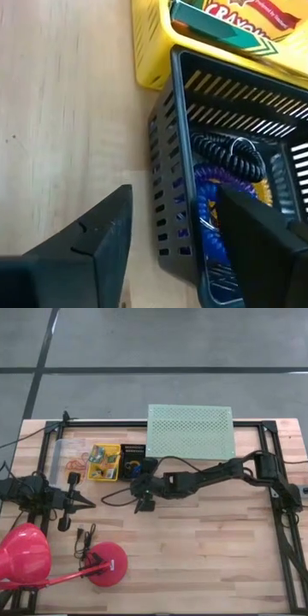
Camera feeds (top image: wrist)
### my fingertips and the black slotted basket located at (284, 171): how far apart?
~15.0 centimetres

